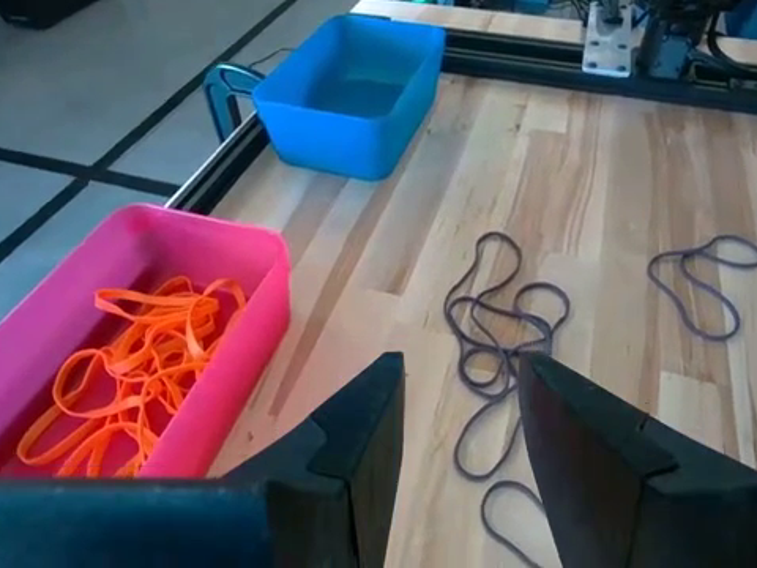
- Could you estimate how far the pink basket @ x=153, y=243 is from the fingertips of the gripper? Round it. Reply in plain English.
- The Euclidean distance from the gripper fingertips to the pink basket is 13 inches.
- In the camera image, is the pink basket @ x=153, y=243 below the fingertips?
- No.
